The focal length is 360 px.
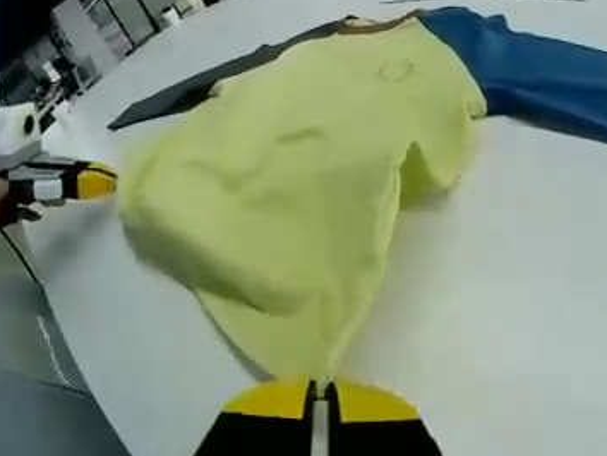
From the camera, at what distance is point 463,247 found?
15.7 cm

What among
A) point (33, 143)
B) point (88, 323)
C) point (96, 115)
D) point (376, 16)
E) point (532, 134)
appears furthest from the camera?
point (96, 115)

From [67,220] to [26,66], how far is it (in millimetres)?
6047

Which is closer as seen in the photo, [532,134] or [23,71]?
[532,134]

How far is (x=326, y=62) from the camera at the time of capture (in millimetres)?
333

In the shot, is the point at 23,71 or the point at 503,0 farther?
the point at 23,71

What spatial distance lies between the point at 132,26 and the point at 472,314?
6.45 meters

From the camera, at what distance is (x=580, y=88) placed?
18.0 cm

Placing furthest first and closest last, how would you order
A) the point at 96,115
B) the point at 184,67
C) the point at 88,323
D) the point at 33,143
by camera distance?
the point at 96,115 > the point at 184,67 > the point at 33,143 > the point at 88,323

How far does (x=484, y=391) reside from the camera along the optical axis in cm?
11.3

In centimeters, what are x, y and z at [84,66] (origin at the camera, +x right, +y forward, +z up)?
(-298.3, 388.0, 213.9)

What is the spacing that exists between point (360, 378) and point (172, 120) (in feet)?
1.39

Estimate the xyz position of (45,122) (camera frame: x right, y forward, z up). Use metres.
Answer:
(-3.491, 3.812, 1.361)

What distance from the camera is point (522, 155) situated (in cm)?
17.4

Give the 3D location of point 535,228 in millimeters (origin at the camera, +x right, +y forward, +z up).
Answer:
(108, 144, -2)

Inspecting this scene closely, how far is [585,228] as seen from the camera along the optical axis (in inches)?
5.08

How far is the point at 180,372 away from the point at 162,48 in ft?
3.77

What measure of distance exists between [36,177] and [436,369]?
0.37 meters

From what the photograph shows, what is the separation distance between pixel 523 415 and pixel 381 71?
0.27 meters

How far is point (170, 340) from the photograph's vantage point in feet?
0.66

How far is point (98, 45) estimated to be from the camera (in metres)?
4.62

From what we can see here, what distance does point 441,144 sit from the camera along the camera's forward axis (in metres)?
0.19

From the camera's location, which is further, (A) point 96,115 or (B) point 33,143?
(A) point 96,115
